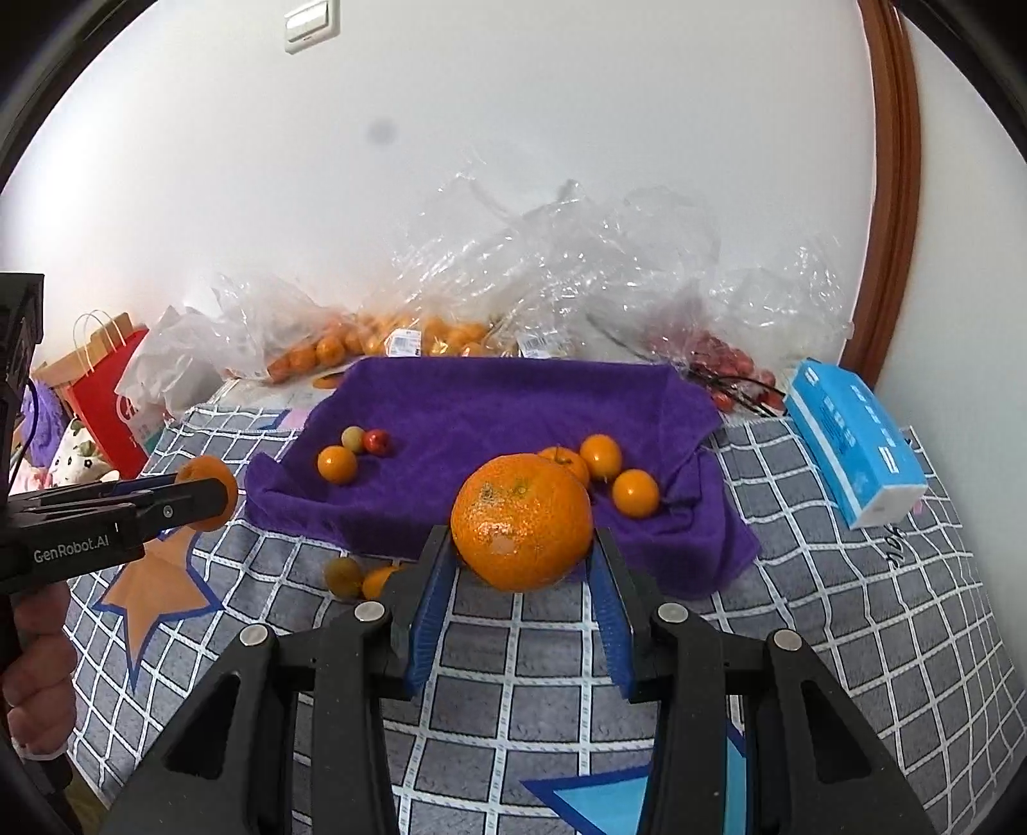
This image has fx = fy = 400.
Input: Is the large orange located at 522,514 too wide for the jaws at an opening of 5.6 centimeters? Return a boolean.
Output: false
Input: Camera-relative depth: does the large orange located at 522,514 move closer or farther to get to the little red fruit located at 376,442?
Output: farther
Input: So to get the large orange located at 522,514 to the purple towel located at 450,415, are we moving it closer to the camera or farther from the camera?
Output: farther
